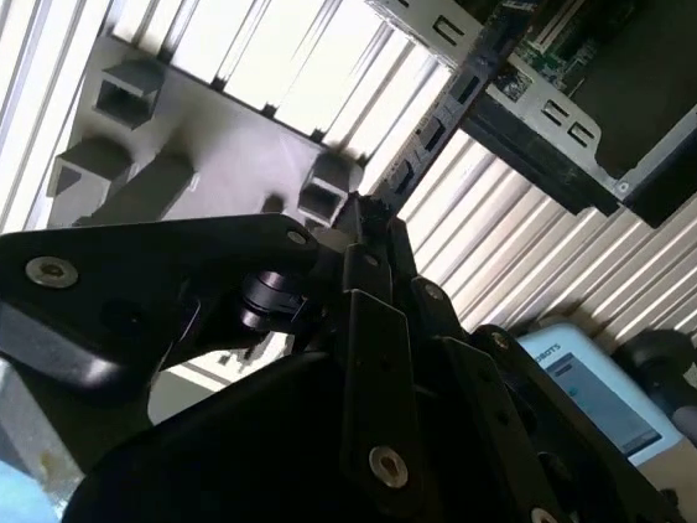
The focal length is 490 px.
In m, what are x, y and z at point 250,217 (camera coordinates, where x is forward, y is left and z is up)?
(0.108, 0.021, 0.010)

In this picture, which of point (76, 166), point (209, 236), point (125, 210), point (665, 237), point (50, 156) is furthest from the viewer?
point (665, 237)

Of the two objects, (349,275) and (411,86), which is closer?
(349,275)

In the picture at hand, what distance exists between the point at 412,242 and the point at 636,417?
28.5 cm

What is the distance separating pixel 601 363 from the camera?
43.0 cm

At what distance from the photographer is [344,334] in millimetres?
87

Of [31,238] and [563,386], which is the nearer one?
[31,238]

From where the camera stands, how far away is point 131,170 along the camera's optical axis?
36.7 centimetres

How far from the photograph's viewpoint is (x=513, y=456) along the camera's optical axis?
7.3 cm

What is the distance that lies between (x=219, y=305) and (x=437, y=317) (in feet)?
0.165

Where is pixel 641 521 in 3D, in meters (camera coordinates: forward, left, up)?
(0.079, -0.048, -0.042)

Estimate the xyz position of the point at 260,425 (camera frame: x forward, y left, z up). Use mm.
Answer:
(70, 12, -23)

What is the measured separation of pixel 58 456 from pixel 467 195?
1.177 feet

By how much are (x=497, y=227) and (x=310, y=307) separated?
320 millimetres

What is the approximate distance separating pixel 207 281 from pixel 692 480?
7.480ft

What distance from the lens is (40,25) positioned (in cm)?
32.5

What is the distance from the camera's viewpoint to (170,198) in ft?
1.060

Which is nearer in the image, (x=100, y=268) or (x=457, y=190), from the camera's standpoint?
(x=100, y=268)

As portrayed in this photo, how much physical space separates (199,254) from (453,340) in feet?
0.172

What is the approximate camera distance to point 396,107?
1.157 ft

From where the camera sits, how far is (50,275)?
0.229ft

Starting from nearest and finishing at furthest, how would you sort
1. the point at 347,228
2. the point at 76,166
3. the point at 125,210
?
the point at 347,228 → the point at 125,210 → the point at 76,166

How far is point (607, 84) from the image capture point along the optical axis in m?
0.297
